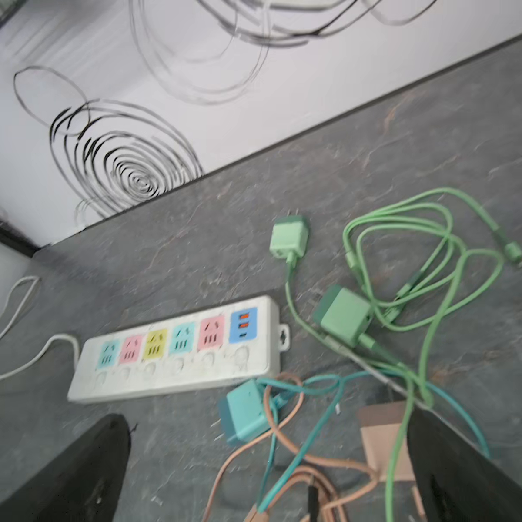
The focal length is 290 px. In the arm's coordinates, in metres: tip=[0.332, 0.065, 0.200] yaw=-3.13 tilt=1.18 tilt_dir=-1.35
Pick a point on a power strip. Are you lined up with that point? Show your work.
Power strip: pixel (216, 346)
Spot straight below the gripper: (369, 470)
Error right in the picture ≈ -0.140 m
Error up in the picture ≈ 0.107 m
Picture right, in the arm's axes = (cos(yaw), sin(yaw)) = (cos(-3.13), sin(-3.13)) = (-1.000, -0.012)
Picture up, in the arm's axes = (-sin(yaw), cos(yaw)) = (0.012, -1.000)
Move = error right × picture right + error up × picture up = -0.140 × (-1.000, -0.012) + 0.107 × (0.012, -1.000) = (0.141, -0.105) m
Goal = tip + move = (0.332, 0.065) + (0.141, -0.105) = (0.473, -0.040) m
Distance to move = √(0.141² + (-0.105)²) = 0.176 m
Lined up (within 0.02 m)? 0.176 ≥ 0.02, so no
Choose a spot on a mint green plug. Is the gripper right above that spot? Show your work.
Mint green plug: pixel (341, 316)
Spot straight below the gripper: (369, 470)
Error right in the picture ≈ -0.002 m
Error up in the picture ≈ 0.111 m
Picture right, in the arm's axes = (cos(yaw), sin(yaw)) = (cos(-3.13), sin(-3.13)) = (-1.000, -0.012)
Picture up, in the arm's axes = (-sin(yaw), cos(yaw)) = (0.012, -1.000)
Move = error right × picture right + error up × picture up = -0.002 × (-1.000, -0.012) + 0.111 × (0.012, -1.000) = (0.003, -0.111) m
Goal = tip + move = (0.332, 0.065) + (0.003, -0.111) = (0.335, -0.046) m
Distance to move = √(0.003² + (-0.111)²) = 0.111 m
Lined up (within 0.02 m)? 0.111 ≥ 0.02, so no
